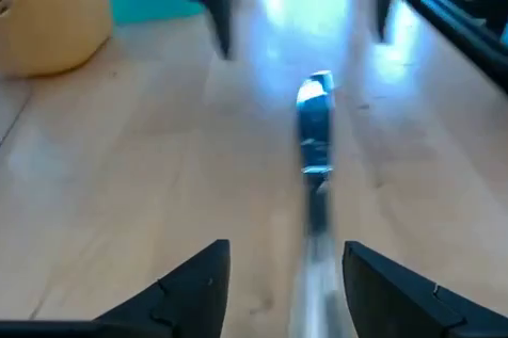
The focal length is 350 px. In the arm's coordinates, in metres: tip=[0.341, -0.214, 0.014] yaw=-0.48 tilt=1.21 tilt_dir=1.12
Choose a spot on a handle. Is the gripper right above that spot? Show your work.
Handle: pixel (317, 266)
Going straight down, the gripper lands at: (285, 298)
Error right in the image ~ 0.013 m
Error up in the image ~ 0.012 m
Image right, in the arm's axes = (cos(yaw), sin(yaw)) = (cos(-0.48), sin(-0.48)) = (0.887, -0.462)
Image up, in the arm's axes = (-sin(yaw), cos(yaw)) = (0.462, 0.887)
Move = error right * image right + error up * image up = 0.013 * (0.887, -0.462) + 0.012 * (0.462, 0.887) = (0.017, 0.005) m
Target = tip + move = (0.341, -0.214) + (0.017, 0.005) = (0.358, -0.209) m
Distance to move = sqrt(0.017**2 + 0.005**2) = 0.018 m
Lined up (within 0.02 m)? 0.018 < 0.02, so yes
